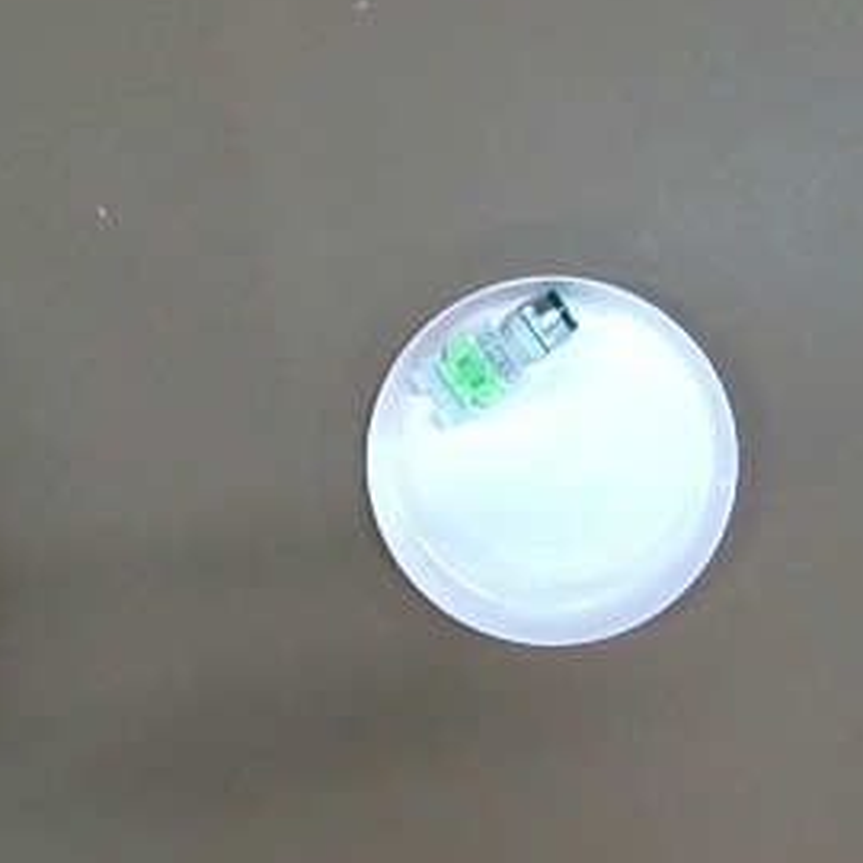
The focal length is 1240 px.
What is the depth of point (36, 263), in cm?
62.8
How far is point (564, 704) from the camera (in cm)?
64.5
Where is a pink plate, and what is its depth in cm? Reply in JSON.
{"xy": [554, 465], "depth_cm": 63.0}
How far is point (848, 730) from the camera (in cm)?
64.2
